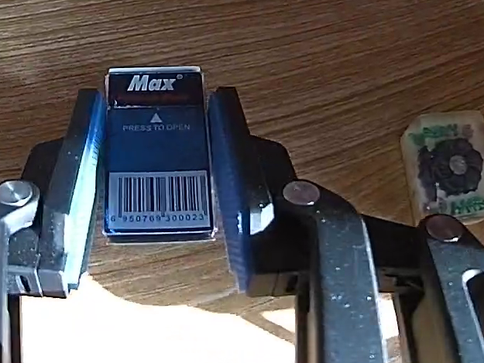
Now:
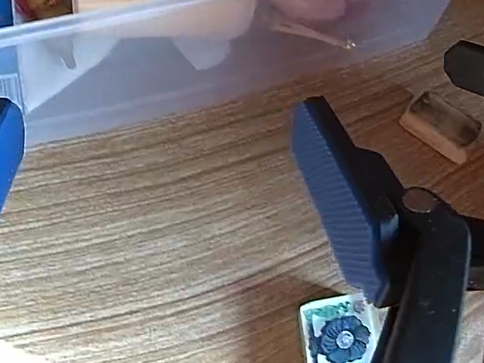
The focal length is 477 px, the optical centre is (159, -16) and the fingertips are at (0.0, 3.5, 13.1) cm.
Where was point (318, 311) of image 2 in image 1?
[428, 131]
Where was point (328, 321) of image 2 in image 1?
[439, 143]
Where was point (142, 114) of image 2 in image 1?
out of view
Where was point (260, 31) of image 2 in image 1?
out of view
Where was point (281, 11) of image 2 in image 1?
out of view
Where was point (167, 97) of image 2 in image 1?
out of view
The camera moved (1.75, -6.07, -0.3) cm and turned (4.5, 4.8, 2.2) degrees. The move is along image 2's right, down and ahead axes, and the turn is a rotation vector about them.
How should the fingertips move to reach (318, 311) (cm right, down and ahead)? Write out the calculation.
Match in image 1: (428, 131)
Lens distortion: too large to triangulate
Estimated depth ≈ 12.8 cm
Right of the camera ≈ 5.5 cm
Down from the camera ≈ 11.2 cm
Offset = (right, down, depth) − fingertips = (5.5, 11.2, 12.8) − (0.0, 3.5, 13.1) = (5.5, 7.7, -0.3) cm
Is that point where the fingertips would close? no
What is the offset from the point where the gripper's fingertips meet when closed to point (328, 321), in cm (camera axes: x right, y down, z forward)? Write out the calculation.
Match in image 1: (439, 143)
Lens distortion: too large to triangulate
Estimated depth ≈ 12.3 cm
Right of the camera ≈ 5.7 cm
Down from the camera ≈ 11.4 cm
Offset = (right, down, depth) − fingertips = (5.7, 11.4, 12.3) − (0.0, 3.5, 13.1) = (5.7, 7.9, -0.8) cm
Is that point where the fingertips would close? no
